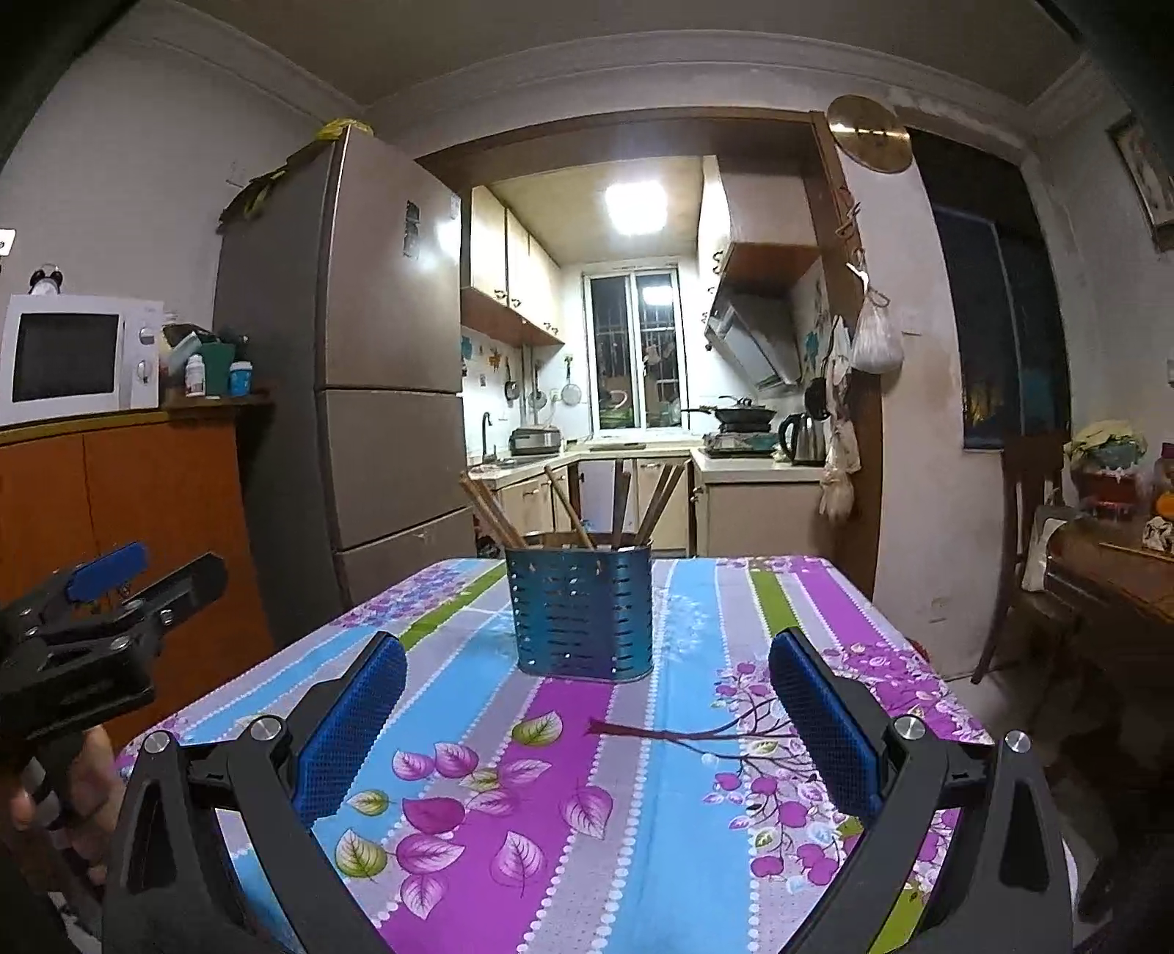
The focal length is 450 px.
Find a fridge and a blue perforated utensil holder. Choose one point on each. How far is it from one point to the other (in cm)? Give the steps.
Fridge: at (340, 282), depth ≈ 80.2 cm
Blue perforated utensil holder: at (580, 604), depth ≈ 42.5 cm
Gap in the image plane ≈ 78.4 cm
Depth gap = 80.2 - 42.5 = 37.7 cm
Straight-line distance = √(gap in the image plane² + depth gap²) = √(78.4² + 37.7²) = 87.0 cm
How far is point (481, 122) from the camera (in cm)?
125.9
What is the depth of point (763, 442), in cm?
204.4
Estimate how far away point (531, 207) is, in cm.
226.0
